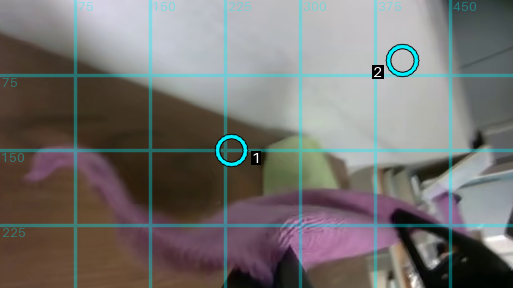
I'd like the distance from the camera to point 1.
0.548 meters
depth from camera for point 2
0.542 meters
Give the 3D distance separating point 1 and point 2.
0.361 meters
